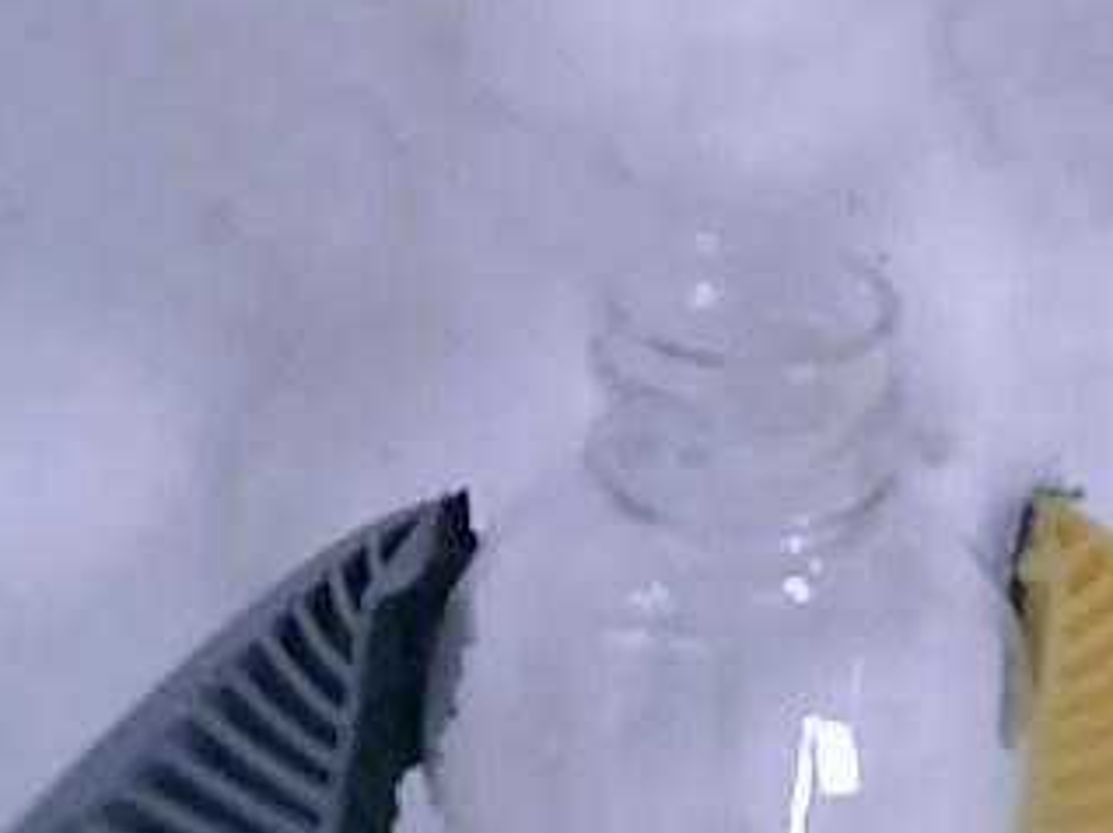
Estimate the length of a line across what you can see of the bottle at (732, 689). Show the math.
Real size ≈ 4.3 cm
Endpoints: (435, 689), (1020, 689)
Apparent size = 1020 - 435 = 585 px
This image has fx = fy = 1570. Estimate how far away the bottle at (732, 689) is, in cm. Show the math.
Depth = focal length * real size / apparent size = 1570 * 4.3 / 585 = 11.5 cm
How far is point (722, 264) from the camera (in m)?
0.137
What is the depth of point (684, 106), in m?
0.135
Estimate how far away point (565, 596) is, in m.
0.118
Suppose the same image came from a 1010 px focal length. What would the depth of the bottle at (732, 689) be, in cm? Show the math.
Depth = focal length * real size / apparent size = 1010 * 4.3 / 585 = 7.4 cm
